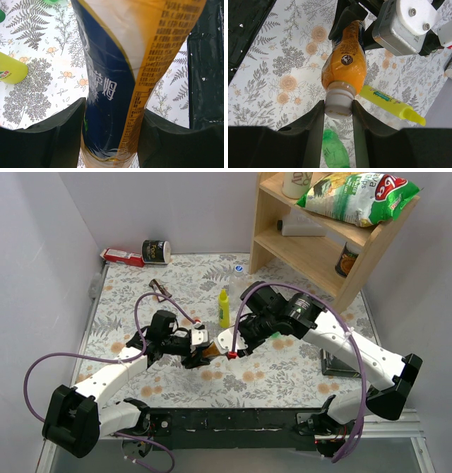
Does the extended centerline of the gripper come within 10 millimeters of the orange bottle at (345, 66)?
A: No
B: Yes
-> A
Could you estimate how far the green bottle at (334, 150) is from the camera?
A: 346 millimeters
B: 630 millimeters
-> A
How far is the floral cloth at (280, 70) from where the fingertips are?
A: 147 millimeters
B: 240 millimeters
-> B
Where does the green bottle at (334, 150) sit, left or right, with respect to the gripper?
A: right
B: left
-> B
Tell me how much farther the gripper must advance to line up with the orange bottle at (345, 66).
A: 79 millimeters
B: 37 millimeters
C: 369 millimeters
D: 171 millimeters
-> B
